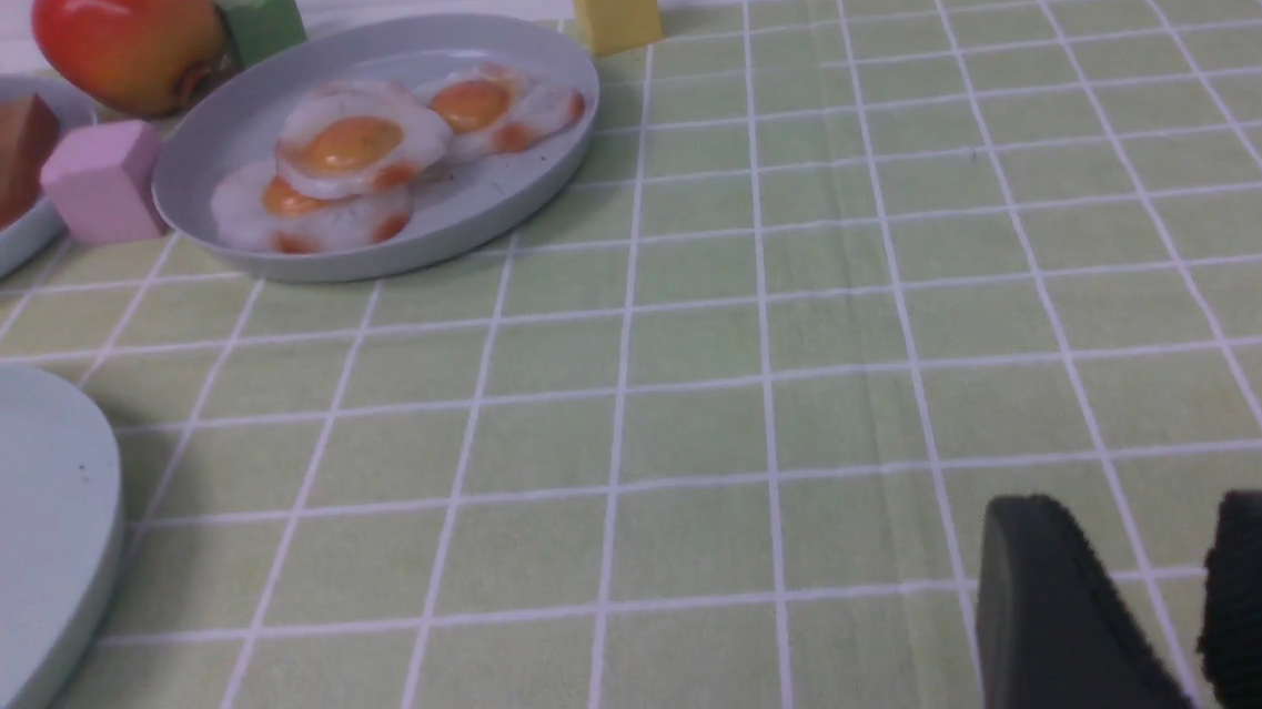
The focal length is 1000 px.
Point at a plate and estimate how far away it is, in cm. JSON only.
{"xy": [471, 205], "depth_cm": 40.8}
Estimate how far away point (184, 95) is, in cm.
47.4
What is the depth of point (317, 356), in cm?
35.5
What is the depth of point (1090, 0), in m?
0.492
